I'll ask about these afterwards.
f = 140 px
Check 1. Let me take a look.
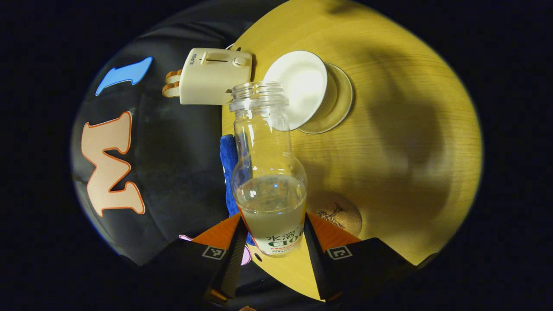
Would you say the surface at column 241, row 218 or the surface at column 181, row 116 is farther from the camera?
The surface at column 181, row 116
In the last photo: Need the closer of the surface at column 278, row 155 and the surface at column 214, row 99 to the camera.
The surface at column 278, row 155
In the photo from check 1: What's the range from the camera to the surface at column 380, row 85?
About 0.090 m
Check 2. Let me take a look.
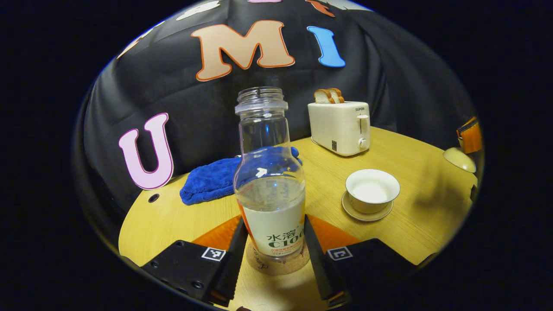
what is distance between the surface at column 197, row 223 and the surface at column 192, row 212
About 0.045 m
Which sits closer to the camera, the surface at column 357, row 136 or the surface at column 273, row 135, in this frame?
The surface at column 273, row 135
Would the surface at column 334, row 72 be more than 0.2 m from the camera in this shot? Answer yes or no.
Yes
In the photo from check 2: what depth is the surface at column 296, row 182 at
About 0.094 m
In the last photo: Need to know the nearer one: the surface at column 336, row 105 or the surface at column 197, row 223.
The surface at column 197, row 223
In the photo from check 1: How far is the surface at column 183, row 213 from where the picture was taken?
About 0.357 m
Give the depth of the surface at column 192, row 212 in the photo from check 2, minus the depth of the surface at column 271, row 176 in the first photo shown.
0.151 m
